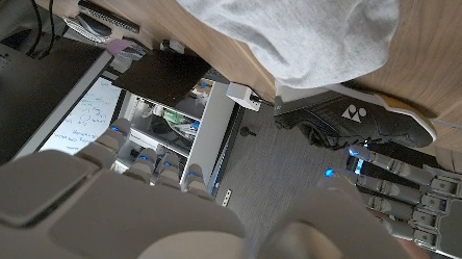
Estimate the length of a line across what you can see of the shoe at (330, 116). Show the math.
Actual size ~ 25.3 cm
Edges: (275, 117), (423, 115)
Apparent size = sqrt((423 - 275)**2 + (117 - 115)**2) = 148 px
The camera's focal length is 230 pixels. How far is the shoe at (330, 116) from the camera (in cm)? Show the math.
Depth = focal length * actual size / apparent size = 230 * 25.3 / 148 = 39.3 cm
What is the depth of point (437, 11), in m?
0.207
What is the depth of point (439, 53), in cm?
25.9
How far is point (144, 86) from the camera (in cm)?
73.7
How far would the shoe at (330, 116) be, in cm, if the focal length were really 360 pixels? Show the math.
Depth = focal length * actual size / apparent size = 360 * 25.3 / 148 = 61.5 cm
